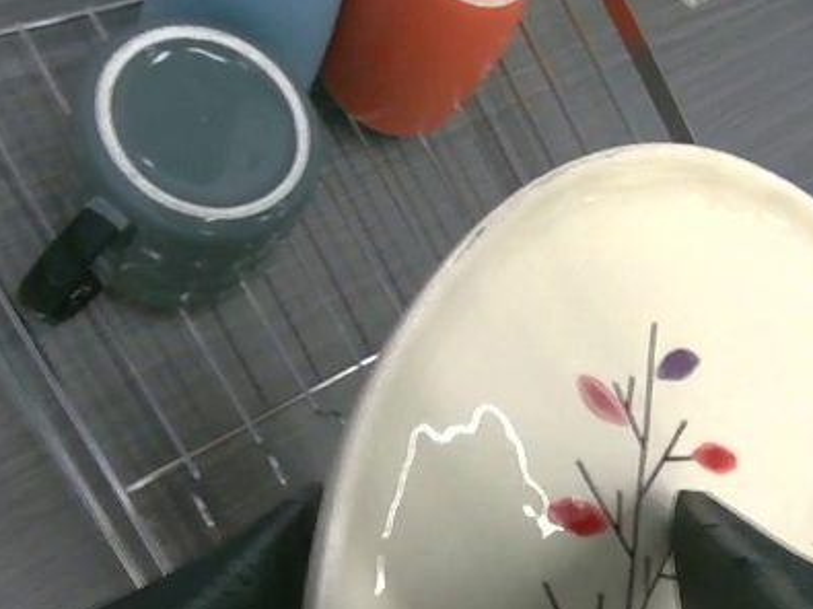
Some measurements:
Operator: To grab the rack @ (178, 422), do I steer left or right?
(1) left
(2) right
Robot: 1
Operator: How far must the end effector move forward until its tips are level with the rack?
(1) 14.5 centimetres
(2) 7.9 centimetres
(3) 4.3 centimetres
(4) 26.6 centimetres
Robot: 1
